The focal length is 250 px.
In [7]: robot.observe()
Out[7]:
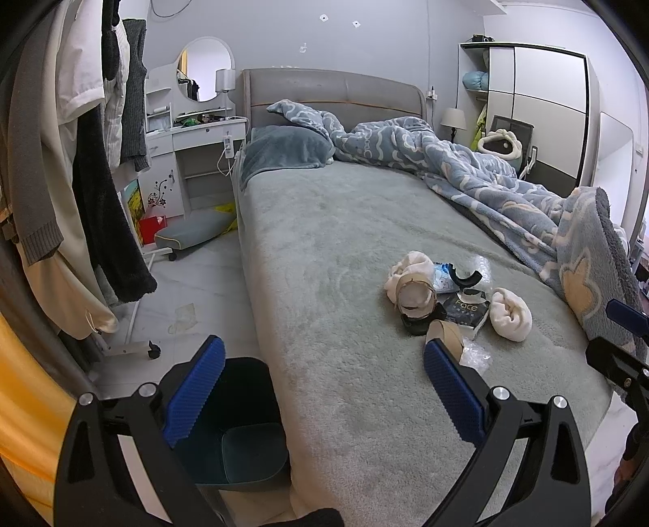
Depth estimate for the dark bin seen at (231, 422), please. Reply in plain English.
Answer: Roughly 49.3 centimetres.
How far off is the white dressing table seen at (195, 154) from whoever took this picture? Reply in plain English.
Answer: About 147.0 centimetres.
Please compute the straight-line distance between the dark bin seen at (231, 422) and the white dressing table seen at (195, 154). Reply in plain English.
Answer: Close to 167.6 centimetres.
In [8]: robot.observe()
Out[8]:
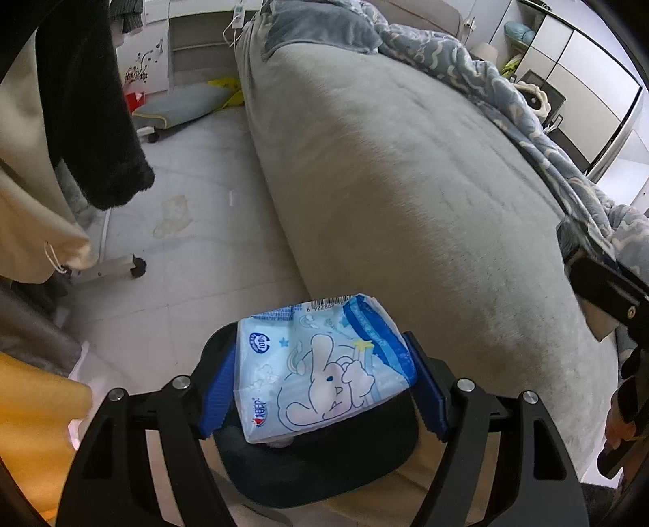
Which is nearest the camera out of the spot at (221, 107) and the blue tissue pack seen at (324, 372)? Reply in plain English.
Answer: The blue tissue pack seen at (324, 372), it seems.
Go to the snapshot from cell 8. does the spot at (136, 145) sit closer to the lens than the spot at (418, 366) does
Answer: No.
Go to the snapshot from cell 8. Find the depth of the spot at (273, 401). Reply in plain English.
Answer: It's roughly 9.0 centimetres from the lens.
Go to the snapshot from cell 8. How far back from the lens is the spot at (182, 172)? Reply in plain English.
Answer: About 71.3 centimetres from the camera.
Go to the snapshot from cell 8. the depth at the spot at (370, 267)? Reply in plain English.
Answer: It's about 28.5 centimetres away.
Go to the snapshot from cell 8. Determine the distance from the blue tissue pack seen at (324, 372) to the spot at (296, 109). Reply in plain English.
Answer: The distance is about 49.6 centimetres.
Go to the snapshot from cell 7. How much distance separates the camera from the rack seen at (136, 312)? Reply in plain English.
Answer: The depth is 83.6 centimetres.
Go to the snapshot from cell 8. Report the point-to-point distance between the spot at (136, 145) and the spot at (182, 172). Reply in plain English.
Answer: roughly 52.5 centimetres
